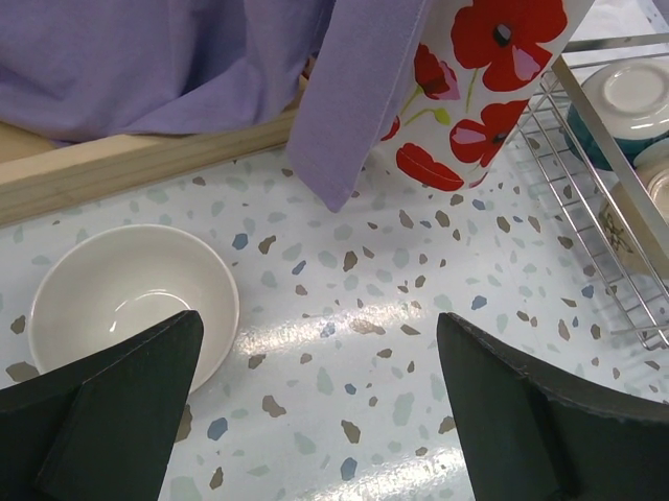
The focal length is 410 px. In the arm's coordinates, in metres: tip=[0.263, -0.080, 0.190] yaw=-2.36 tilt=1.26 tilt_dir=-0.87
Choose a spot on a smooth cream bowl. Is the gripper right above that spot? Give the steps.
Smooth cream bowl: at (125, 287)
Where the gripper would land: (270, 378)
Error right in the picture ≈ -0.110 m
Error up in the picture ≈ 0.060 m
Picture right, in the arm's axes = (cos(yaw), sin(yaw)) = (cos(-2.36), sin(-2.36)) = (-0.710, -0.704)
Picture up, in the arm's axes = (-sin(yaw), cos(yaw)) = (0.704, -0.710)
Move = error right · picture right + error up · picture up = -0.110 · (-0.710, -0.704) + 0.060 · (0.704, -0.710) = (0.120, 0.035) m
New position = tip + move = (0.263, -0.080) + (0.120, 0.035) = (0.383, -0.045) m
Length of the move = √(0.120² + 0.035²) = 0.125 m
Lined up (within 0.02 m)? 0.125 ≥ 0.02, so no
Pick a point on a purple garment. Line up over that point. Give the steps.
Purple garment: at (345, 94)
Where the gripper would land: (270, 378)
Error right in the picture ≈ 0.010 m
Error up in the picture ≈ 0.108 m
Picture right, in the arm's axes = (cos(yaw), sin(yaw)) = (cos(-2.36), sin(-2.36)) = (-0.710, -0.704)
Picture up, in the arm's axes = (-sin(yaw), cos(yaw)) = (0.704, -0.710)
Move = error right · picture right + error up · picture up = 0.010 · (-0.710, -0.704) + 0.108 · (0.704, -0.710) = (0.069, -0.084) m
New position = tip + move = (0.263, -0.080) + (0.069, -0.084) = (0.332, -0.164) m
Length of the move = √(0.069² + (-0.084)²) = 0.109 m
Lined up before moving (within 0.02 m)? 0.109 ≥ 0.02, so no
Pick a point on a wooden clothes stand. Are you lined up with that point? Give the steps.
Wooden clothes stand: at (136, 157)
Where the gripper would land: (270, 378)
Error right in the picture ≈ -0.112 m
Error up in the picture ≈ 0.148 m
Picture right, in the arm's axes = (cos(yaw), sin(yaw)) = (cos(-2.36), sin(-2.36)) = (-0.710, -0.704)
Picture up, in the arm's axes = (-sin(yaw), cos(yaw)) = (0.704, -0.710)
Move = error right · picture right + error up · picture up = -0.112 · (-0.710, -0.704) + 0.148 · (0.704, -0.710) = (0.184, -0.026) m
New position = tip + move = (0.263, -0.080) + (0.184, -0.026) = (0.447, -0.106) m
Length of the move = √(0.184² + (-0.026)²) = 0.186 m
Lined up (within 0.02 m)? 0.186 ≥ 0.02, so no
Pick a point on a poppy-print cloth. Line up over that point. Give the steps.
Poppy-print cloth: at (491, 63)
Where the gripper would land: (270, 378)
Error right in the picture ≈ 0.092 m
Error up in the picture ≈ 0.147 m
Picture right, in the arm's axes = (cos(yaw), sin(yaw)) = (cos(-2.36), sin(-2.36)) = (-0.710, -0.704)
Picture up, in the arm's axes = (-sin(yaw), cos(yaw)) = (0.704, -0.710)
Move = error right · picture right + error up · picture up = 0.092 · (-0.710, -0.704) + 0.147 · (0.704, -0.710) = (0.038, -0.169) m
New position = tip + move = (0.263, -0.080) + (0.038, -0.169) = (0.301, -0.249) m
Length of the move = √(0.038² + (-0.169)²) = 0.173 m
Lined up before moving (within 0.02 m)? 0.173 ≥ 0.02, so no
